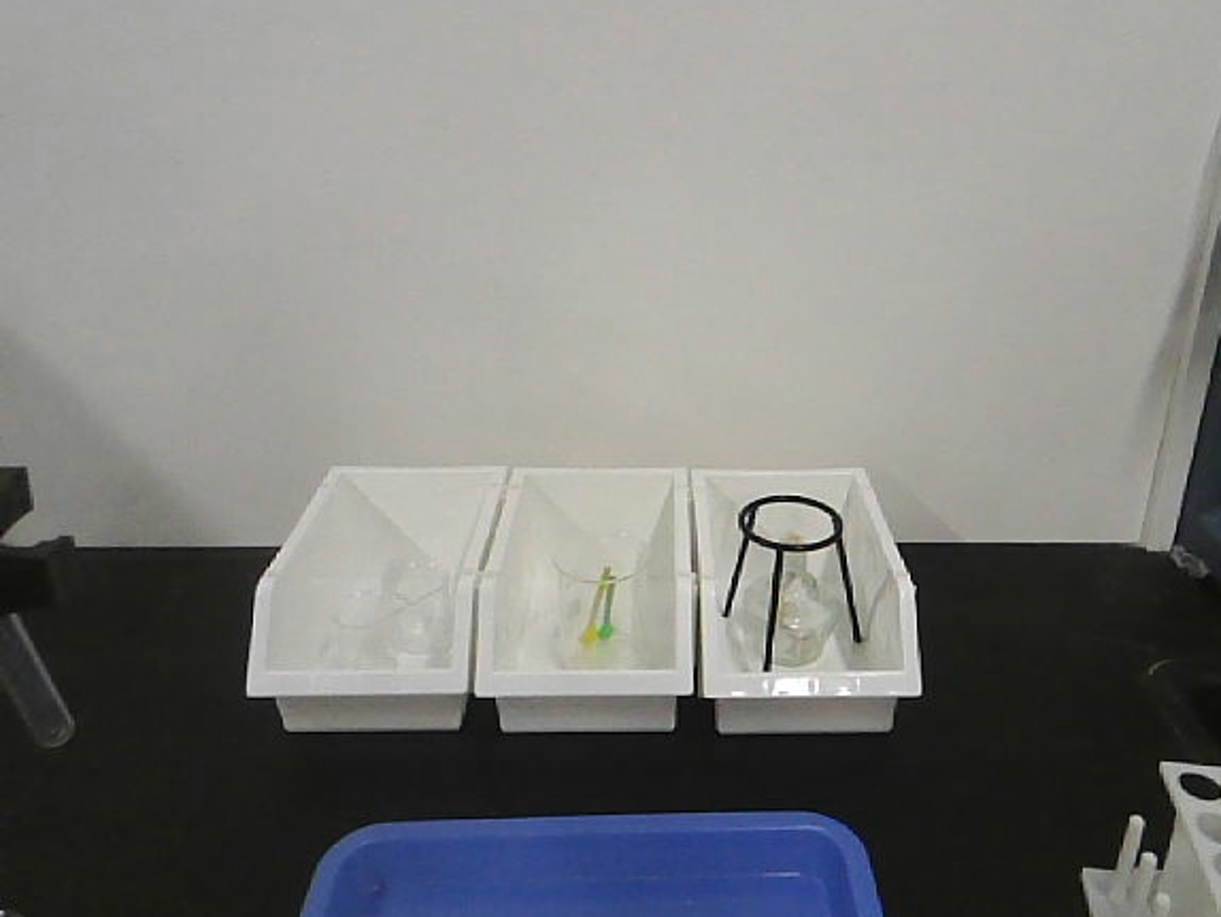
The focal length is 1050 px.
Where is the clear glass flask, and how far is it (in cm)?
(800, 598), 85.0 cm
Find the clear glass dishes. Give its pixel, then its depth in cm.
(405, 622), 87.7 cm
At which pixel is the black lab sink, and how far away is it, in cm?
(1185, 720), 78.9 cm
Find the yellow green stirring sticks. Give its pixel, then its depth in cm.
(600, 626), 85.8 cm
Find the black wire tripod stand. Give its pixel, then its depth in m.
(747, 532), 0.933 m
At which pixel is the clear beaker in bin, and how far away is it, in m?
(596, 626), 0.859 m
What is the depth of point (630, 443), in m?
0.98
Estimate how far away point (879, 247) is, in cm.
90.4
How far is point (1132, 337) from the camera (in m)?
0.95
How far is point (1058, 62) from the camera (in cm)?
84.7
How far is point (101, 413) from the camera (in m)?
0.96
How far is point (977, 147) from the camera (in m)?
0.88
